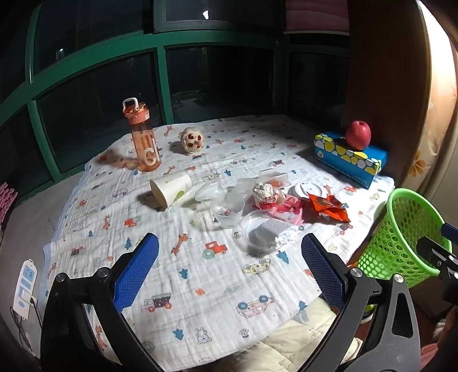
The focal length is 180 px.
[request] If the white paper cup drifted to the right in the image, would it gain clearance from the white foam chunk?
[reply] no
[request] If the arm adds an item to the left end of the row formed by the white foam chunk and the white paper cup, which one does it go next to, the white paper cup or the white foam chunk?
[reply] the white paper cup
